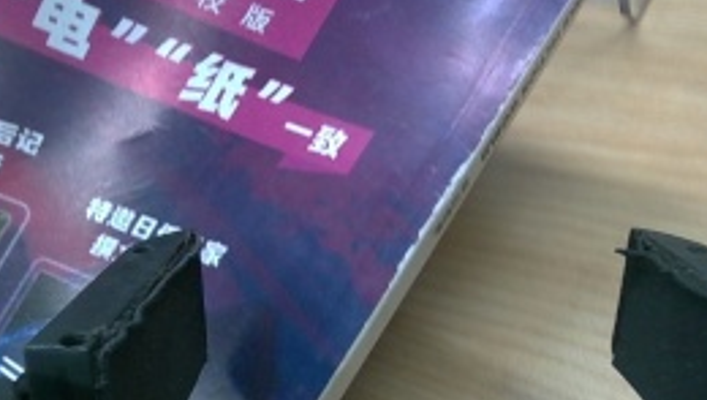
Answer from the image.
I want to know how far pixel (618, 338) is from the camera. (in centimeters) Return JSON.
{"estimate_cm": 9.6}
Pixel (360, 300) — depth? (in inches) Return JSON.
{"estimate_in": 3.8}
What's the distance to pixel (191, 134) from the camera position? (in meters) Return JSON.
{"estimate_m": 0.115}
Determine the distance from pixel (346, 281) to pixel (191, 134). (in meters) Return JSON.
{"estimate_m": 0.043}
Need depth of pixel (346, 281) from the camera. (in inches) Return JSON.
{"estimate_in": 3.8}
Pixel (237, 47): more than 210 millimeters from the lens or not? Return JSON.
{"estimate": false}
